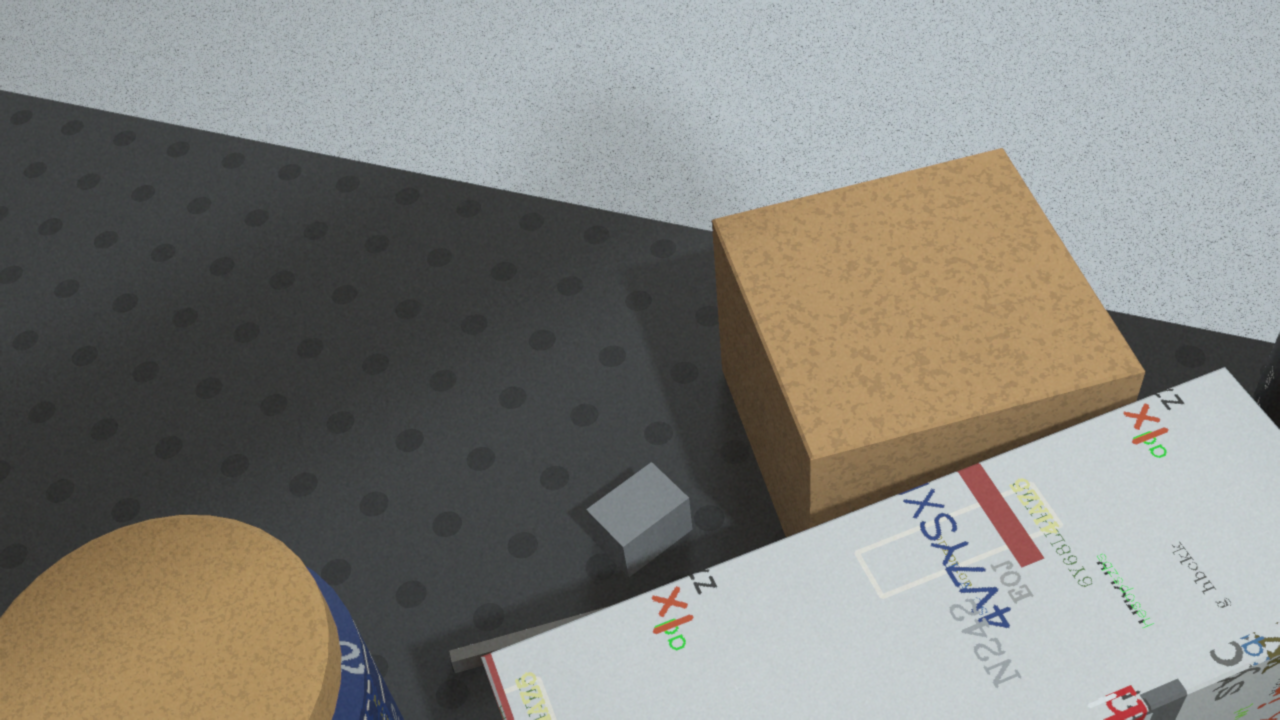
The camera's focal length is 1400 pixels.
Q: What's the distance from my viewpoint to the block @ (640, 519)? I need it in cm.
A: 41.9 cm.
Q: Distance of the box @ (906, 334) from the lens? I need it in cm.
A: 38.3 cm.
Q: What depth would a depth sensor at the camera report for the spot at (52, 698)? I need it in cm.
A: 29.9 cm.
Q: What's the depth of the spot at (250, 672) in this frame? I need it in cm.
A: 29.9 cm.
Q: Checking: how far is the spot at (815, 524) from my camera right now? I need it in cm.
A: 38.5 cm.
Q: Please report the distance between the lens and the spot at (521, 695). I need it in cm.
A: 32.4 cm.
Q: Compute the depth of the spot at (107, 334) in camera coordinates. I need it in cm.
A: 51.1 cm.
